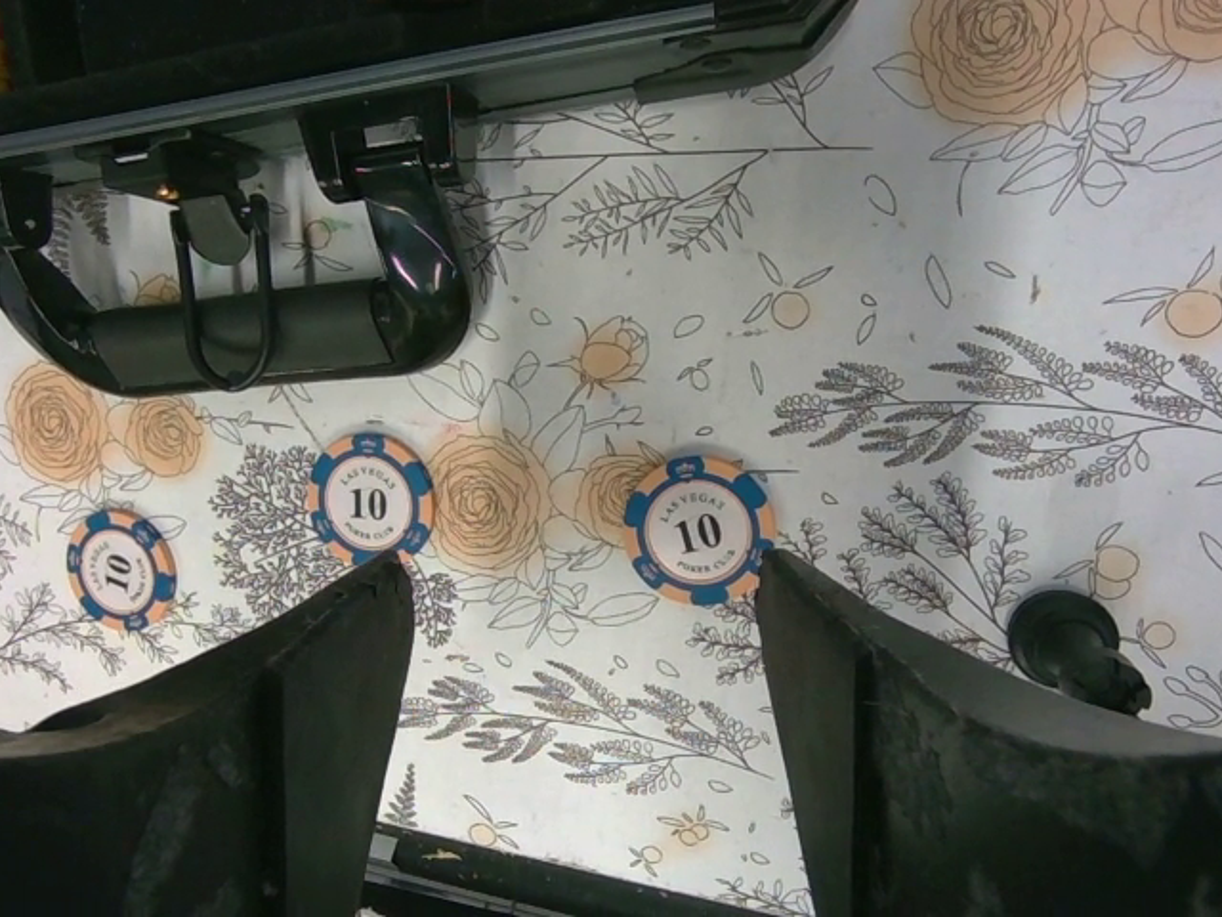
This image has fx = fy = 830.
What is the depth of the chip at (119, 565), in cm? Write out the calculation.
Real size ≈ 4.0 cm
Edge pixels: (93, 513), (150, 626)
Size in pixels = √((150 - 93)² + (626 - 513)²) = 127 px
Depth = focal length × real size / size in pixels = 830 × 4.0 / 127 = 26.1 cm
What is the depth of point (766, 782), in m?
0.226
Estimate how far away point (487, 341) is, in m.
0.224
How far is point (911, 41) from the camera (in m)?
0.188
